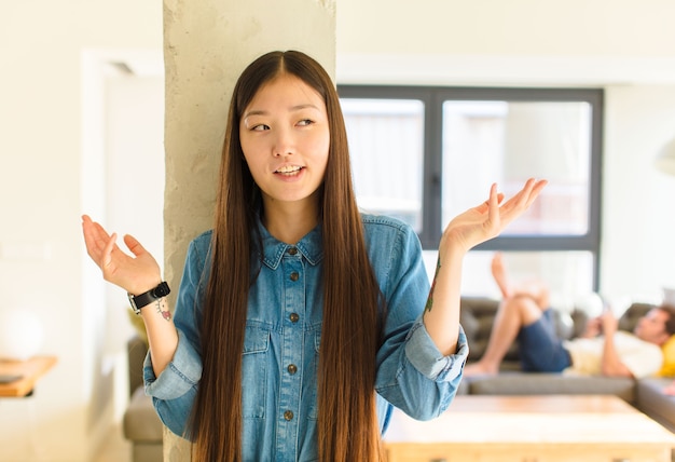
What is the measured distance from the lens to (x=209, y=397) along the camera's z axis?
3.84 ft

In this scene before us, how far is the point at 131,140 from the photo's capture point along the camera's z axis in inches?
185

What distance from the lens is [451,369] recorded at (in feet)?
3.46

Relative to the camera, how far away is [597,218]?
5.39 m

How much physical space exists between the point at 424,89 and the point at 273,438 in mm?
4322

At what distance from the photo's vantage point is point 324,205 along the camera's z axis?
3.83 ft

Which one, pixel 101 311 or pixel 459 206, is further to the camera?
pixel 459 206

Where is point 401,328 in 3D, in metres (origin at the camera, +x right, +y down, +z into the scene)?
(0.10, 0.16, 1.15)

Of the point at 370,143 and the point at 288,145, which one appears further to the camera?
the point at 370,143

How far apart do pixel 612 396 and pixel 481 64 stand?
1974 millimetres

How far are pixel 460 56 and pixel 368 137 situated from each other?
1.53m

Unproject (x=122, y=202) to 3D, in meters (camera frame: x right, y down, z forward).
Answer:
(-1.44, -0.19, 4.72)

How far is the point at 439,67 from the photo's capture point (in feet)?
14.3

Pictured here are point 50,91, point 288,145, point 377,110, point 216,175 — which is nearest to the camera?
point 288,145

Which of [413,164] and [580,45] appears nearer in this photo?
[580,45]

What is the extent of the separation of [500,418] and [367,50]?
78.3 inches

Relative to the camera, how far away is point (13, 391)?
317cm

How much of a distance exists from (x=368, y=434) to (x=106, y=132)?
3737mm

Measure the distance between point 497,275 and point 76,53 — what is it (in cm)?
261

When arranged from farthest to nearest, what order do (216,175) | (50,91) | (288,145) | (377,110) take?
1. (377,110)
2. (50,91)
3. (216,175)
4. (288,145)

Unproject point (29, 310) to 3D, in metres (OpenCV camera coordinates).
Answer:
(-1.64, 0.42, 3.76)

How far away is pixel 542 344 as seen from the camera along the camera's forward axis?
4.08 m

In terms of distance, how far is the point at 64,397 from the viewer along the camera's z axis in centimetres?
382
